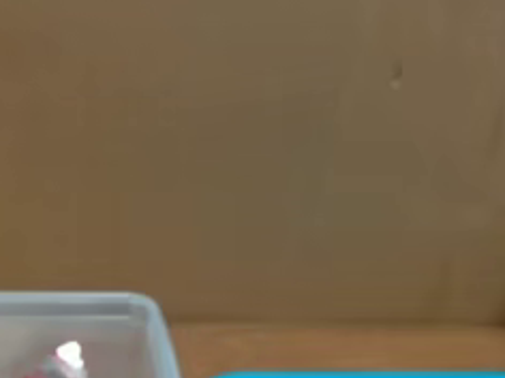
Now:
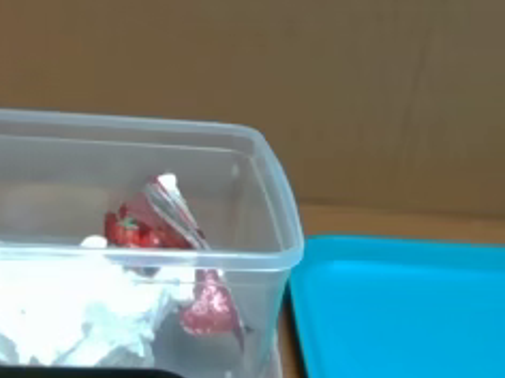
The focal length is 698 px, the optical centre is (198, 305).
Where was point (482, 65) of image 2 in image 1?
[373, 193]
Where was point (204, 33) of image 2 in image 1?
[103, 173]
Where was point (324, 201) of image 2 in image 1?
[224, 317]
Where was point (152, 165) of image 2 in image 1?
[53, 331]
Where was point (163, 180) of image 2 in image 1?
[63, 351]
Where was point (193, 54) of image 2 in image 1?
[94, 193]
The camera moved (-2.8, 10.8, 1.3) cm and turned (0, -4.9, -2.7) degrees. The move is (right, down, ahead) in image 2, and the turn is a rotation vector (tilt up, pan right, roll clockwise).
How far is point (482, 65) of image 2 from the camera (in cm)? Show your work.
Match in image 1: (373, 193)
Lens distortion: small
Corrected for the turn = (373, 193) rotated by (0, 4.9, 2.7) degrees = (443, 200)
Shift in y = 200 - 65 = 135 px
Pixels from centre = 200 - 305 = -105 px
Depth = (focal length × move down - pixels from centre × move ahead) / shift = (698 × 10.8 - (-105) × 1.3) / 135 = (7538.4 - (-136.5)) / 135 = 7674.9 / 135 = 56.9 cm
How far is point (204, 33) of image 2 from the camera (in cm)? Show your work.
Match in image 1: (103, 173)
Lens distortion: small
Corrected for the turn = (103, 173) rotated by (0, 4.9, 2.7) degrees = (169, 171)
Shift in y = 171 - 33 = 138 px
Pixels from centre = 171 - 305 = -134 px
Depth = (focal length × move down - pixels from centre × move ahead) / shift = (698 × 10.8 - (-134) × 1.3) / 138 = (7538.4 - (-174.2)) / 138 = 7712.6 / 138 = 55.9 cm
